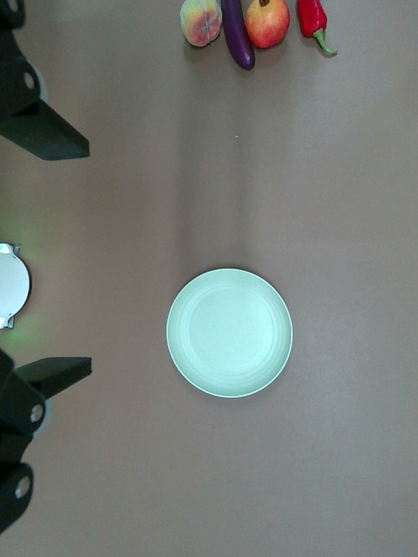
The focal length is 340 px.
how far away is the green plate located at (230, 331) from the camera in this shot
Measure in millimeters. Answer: 605mm.
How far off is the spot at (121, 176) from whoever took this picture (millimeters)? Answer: 690mm.
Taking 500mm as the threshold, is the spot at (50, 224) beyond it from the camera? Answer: Yes.
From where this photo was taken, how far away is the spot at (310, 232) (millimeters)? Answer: 591mm.
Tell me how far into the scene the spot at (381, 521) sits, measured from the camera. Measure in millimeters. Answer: 529mm.
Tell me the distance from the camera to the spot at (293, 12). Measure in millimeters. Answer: 627mm.
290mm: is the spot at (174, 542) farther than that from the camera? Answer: Yes.
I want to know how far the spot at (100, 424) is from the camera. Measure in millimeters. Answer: 659mm.
